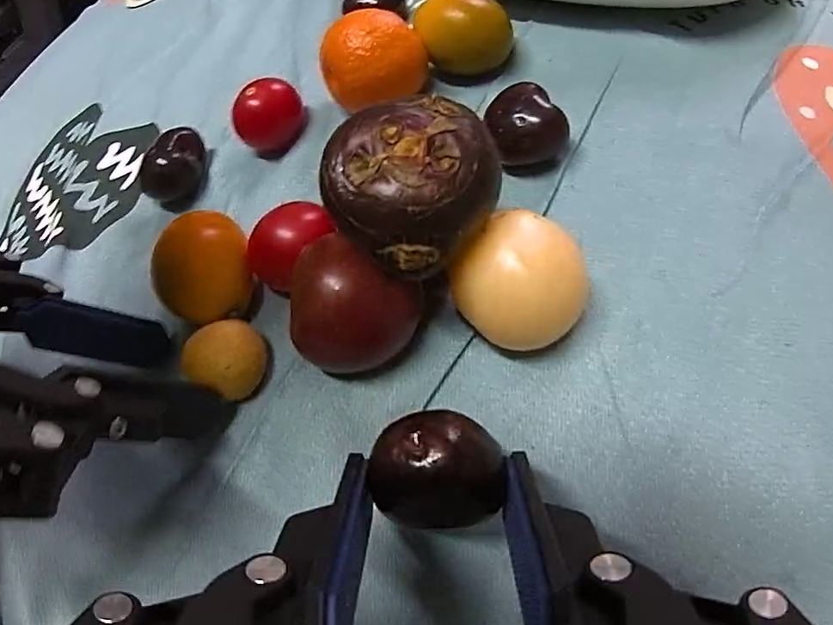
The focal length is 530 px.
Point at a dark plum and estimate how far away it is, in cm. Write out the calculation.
Location: (435, 468)
Edges: (367, 469), (506, 469)
Size in pixels = 506 - 367 = 139 px
Actual size: about 3.0 cm
Distance = focal length * actual size / size in pixels = 530 * 3.0 / 139 = 11.4 cm
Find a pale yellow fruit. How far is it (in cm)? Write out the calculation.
Location: (518, 280)
Edges: (478, 334), (566, 231)
Size in pixels = sqrt((566 - 478)^2 + (334 - 231)^2) = 135 px
Actual size: about 3.6 cm
Distance = focal length * actual size / size in pixels = 530 * 3.6 / 135 = 14.1 cm
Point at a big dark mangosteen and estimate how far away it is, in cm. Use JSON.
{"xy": [409, 186], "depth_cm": 11.8}
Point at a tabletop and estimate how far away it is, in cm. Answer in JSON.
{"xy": [747, 376], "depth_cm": 13.7}
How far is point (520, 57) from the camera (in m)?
0.205
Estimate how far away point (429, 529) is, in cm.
11.3
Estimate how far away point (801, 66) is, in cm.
17.9
